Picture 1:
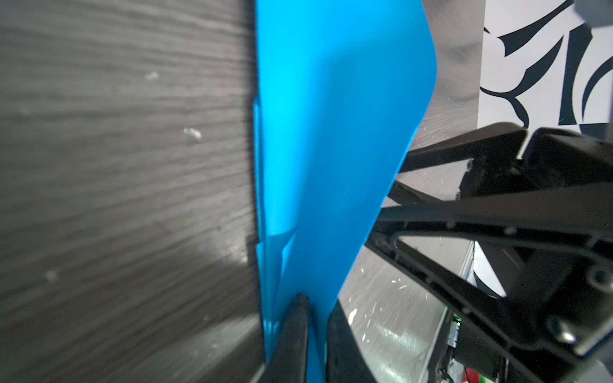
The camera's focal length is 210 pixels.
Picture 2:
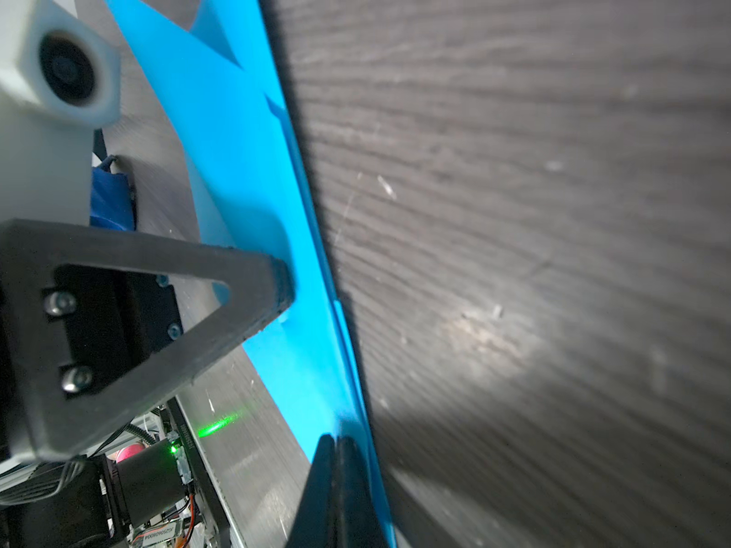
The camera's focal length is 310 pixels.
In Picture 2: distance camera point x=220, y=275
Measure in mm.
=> 88 millimetres
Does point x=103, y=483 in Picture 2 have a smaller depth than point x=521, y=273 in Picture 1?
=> no
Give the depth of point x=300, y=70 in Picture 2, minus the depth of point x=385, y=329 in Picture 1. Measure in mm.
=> -108 millimetres
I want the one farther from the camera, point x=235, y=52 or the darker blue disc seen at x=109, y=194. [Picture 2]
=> the darker blue disc seen at x=109, y=194
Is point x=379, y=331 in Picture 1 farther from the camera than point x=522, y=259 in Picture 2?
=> yes
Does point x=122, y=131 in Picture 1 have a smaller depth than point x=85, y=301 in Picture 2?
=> yes
